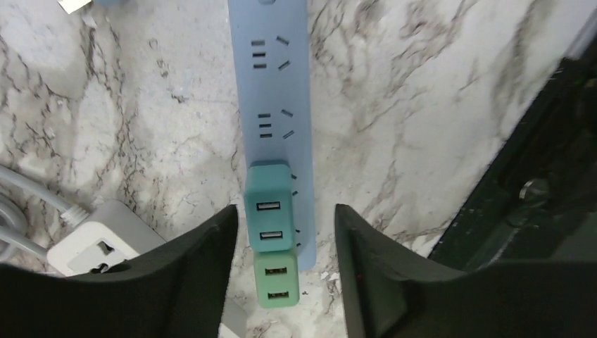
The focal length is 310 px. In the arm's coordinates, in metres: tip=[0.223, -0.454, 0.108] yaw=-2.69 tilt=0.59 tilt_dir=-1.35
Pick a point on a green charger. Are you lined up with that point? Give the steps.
Green charger: at (274, 264)
Where the gripper would land: (283, 200)
Offset right in the picture: about -0.005 m
Offset up in the picture: about -0.040 m
Picture right, in the arm's axes = (cos(yaw), sin(yaw)) = (cos(-2.69), sin(-2.69)) = (-0.900, -0.436)
Picture up, in the arm's axes = (-sin(yaw), cos(yaw)) = (0.436, -0.900)
Move = offset right * picture right + offset up * picture up = -0.005 * (-0.900, -0.436) + (-0.040) * (0.436, -0.900) = (-0.013, 0.038) m
Target = tip + move = (0.223, -0.454) + (-0.013, 0.038) = (0.210, -0.416) m
Length of the move = sqrt((-0.013)^2 + 0.038^2) = 0.040 m
Lined up (within 0.02 m)? 0.040 >= 0.02, so no
